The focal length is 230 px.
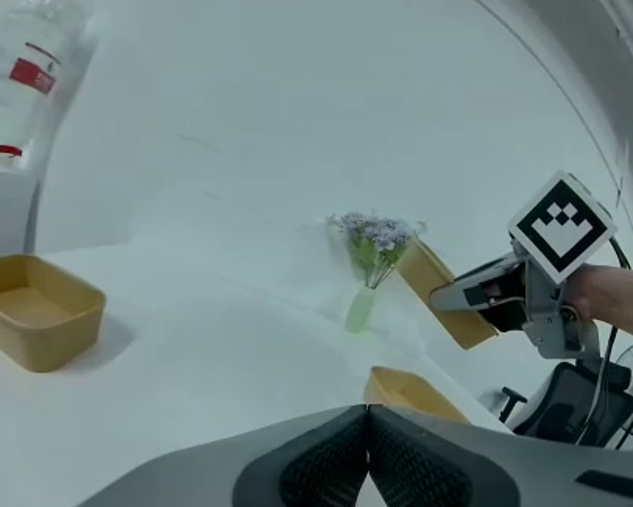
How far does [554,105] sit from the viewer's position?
723 millimetres

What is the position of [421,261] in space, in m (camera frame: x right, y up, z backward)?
(0.130, -0.007, -0.274)

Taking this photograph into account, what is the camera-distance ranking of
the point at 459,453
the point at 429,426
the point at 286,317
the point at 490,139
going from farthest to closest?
1. the point at 490,139
2. the point at 286,317
3. the point at 429,426
4. the point at 459,453

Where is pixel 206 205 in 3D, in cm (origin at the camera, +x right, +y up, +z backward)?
(-28.9, 13.0, -61.8)

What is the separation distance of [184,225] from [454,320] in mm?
654

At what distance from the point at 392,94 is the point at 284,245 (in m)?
0.56

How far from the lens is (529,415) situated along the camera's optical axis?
797 millimetres

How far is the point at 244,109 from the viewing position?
23.92 inches

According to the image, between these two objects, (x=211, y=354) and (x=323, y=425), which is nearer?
(x=323, y=425)

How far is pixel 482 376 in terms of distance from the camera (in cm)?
78.7

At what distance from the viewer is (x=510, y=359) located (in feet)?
2.63

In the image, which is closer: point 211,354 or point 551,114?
point 211,354

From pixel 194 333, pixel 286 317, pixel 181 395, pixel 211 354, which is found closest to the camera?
pixel 181 395

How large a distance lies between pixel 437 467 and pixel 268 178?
658mm

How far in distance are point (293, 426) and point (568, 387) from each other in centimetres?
173.9

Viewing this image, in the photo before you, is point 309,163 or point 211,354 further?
point 309,163

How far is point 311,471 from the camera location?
58mm

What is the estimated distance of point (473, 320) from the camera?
0.23 metres

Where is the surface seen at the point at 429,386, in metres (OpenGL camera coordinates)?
(0.176, -0.211, -0.309)

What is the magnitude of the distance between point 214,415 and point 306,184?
0.57 metres

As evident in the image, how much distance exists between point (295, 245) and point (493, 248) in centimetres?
71.4

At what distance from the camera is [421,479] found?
51 millimetres

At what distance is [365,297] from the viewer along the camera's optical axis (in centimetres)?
60.2
